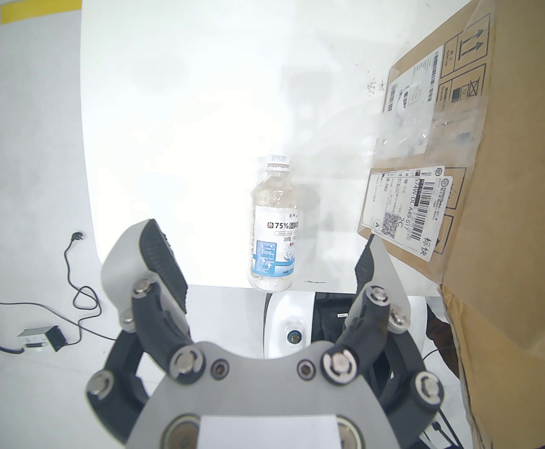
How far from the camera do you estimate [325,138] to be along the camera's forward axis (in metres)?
0.283

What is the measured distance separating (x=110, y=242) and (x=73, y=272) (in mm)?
994

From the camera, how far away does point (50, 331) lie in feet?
3.270

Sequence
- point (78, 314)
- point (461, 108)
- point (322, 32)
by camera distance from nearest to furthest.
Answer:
point (461, 108), point (322, 32), point (78, 314)

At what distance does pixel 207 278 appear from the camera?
33.9cm

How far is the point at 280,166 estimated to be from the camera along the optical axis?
0.836 ft

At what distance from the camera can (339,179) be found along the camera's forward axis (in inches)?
11.62

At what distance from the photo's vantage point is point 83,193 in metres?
0.890

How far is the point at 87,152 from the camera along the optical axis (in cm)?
28.3

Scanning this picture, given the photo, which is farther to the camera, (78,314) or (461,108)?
(78,314)

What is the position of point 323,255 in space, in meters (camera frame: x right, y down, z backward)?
(0.094, 0.045, -0.324)

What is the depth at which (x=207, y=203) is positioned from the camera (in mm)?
306

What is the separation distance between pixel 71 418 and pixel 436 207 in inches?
87.63

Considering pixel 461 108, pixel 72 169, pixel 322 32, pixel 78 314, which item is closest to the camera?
pixel 461 108

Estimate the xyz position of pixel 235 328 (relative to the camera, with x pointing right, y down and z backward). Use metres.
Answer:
(-0.151, 0.525, -1.047)

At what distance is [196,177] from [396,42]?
1.089 feet

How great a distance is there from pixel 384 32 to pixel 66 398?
2.199 meters

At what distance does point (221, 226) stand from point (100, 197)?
189 millimetres

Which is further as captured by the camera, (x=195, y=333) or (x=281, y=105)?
(x=195, y=333)

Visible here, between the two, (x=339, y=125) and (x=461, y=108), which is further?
(x=339, y=125)

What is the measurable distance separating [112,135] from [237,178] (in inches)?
7.46

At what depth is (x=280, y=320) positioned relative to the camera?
38.8cm

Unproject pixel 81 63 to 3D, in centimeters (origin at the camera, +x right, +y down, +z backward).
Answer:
(-25.5, -22.9, -25.4)
